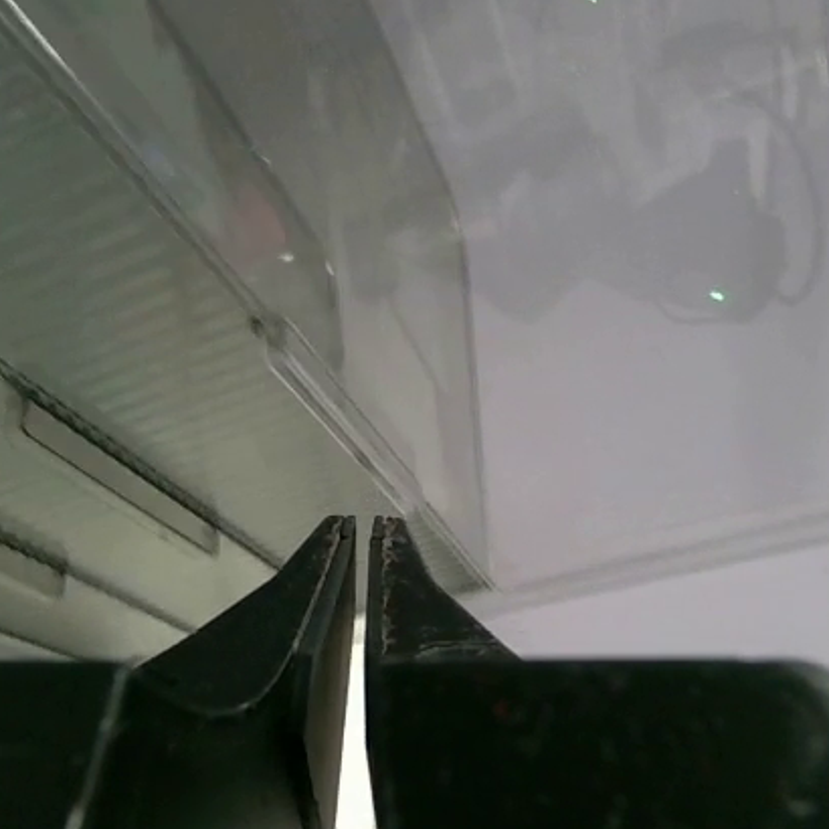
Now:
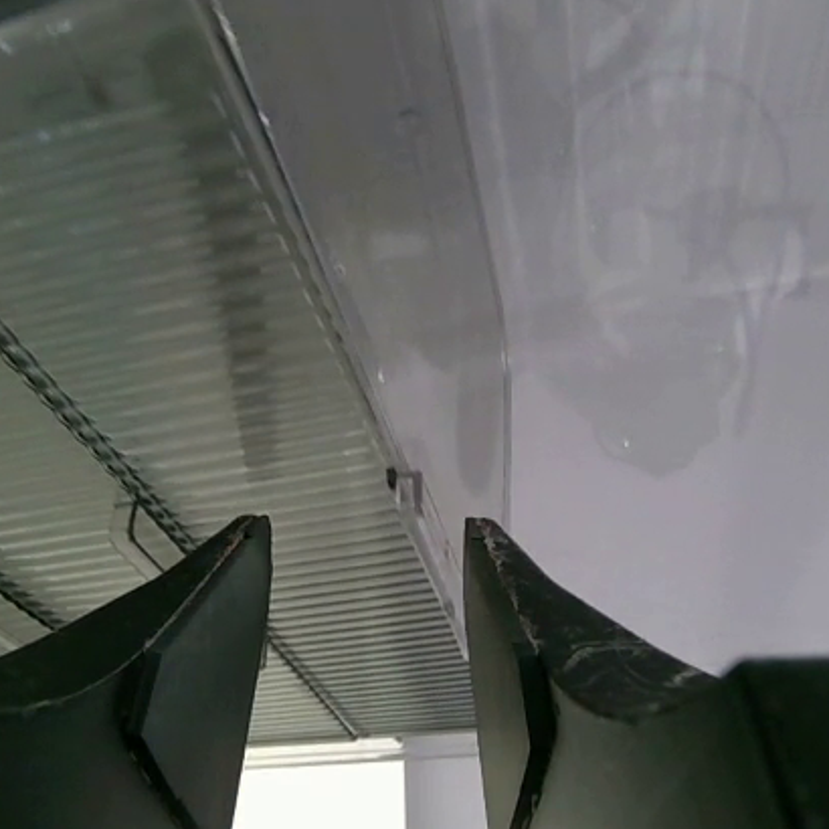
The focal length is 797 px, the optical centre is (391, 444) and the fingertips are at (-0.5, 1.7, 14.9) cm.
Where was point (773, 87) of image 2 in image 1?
out of view
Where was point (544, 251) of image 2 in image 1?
[477, 99]
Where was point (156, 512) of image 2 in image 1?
[47, 403]
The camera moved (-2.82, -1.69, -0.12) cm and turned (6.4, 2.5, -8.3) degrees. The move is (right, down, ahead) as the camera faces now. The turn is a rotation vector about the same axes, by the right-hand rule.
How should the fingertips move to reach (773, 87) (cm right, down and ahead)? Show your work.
Match in image 1: out of view, so can't triangulate
Depth by eye: about 29.2 cm
Right of the camera: about 14.2 cm
Down from the camera: about -13.2 cm
Offset = (right, down, depth) - fingertips = (14.2, -13.2, 29.2) - (-0.5, 1.7, 14.9) = (14.7, -14.9, 14.3) cm
Would the fingertips close on that exact spot? no
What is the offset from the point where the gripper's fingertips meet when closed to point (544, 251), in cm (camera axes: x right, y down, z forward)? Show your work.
Match in image 1: (477, 99)
Lens distortion: small
Without the rotation = (477, 99) rotated by (-6.4, -2.5, 8.3) degrees = (480, 214)
Parallax in x = 480 - 544 = -64 px
Pixels from centre = 480 - 391 = 89 px
Depth = (focal length * move right - pixels from centre * move ahead) / parallax = (797 * (-2.82) - 89 * (-0.12)) / (-64) = (-2247.54 - (-10.68)) / (-64) = -2236.86 / (-64) = 35.0 cm
Right of the camera = (x - centre x) * depth / focal length = (544 - 391) * 35.0 / 797 = 6.7 cm
Down from the camera = (y - centre y) * depth / focal length = (251 - 444) * 35.0 / 797 = -8.5 cm
Offset = (right, down, depth) - fingertips = (6.7, -8.5, 35.0) - (-0.5, 1.7, 14.9) = (7.2, -10.2, 20.1) cm
Would the fingertips close on that exact spot? no
